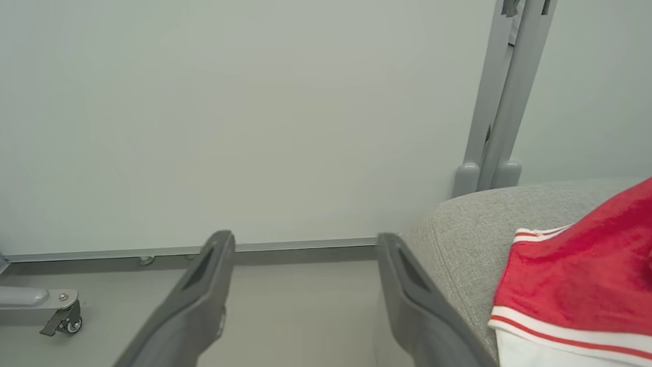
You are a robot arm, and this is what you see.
depth of the surface at (363,4)
Roughly is fine.
About 0.52 meters.
The surface at (327,204) or the surface at (458,69), farther from camera?
The surface at (327,204).
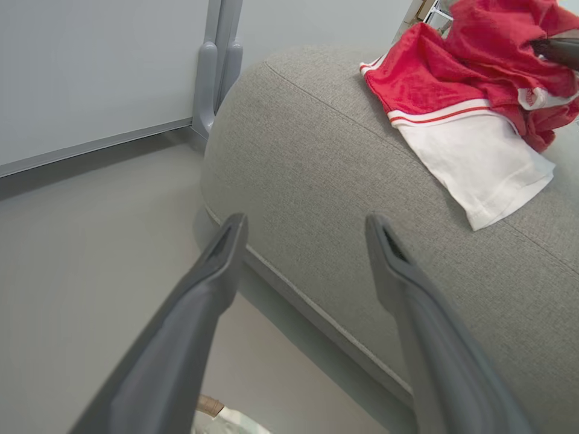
depth of the surface at (160,207)
Roughly is fine.
About 0.55 meters.
The surface at (476,289) or the surface at (281,402), farther from camera?
The surface at (281,402).
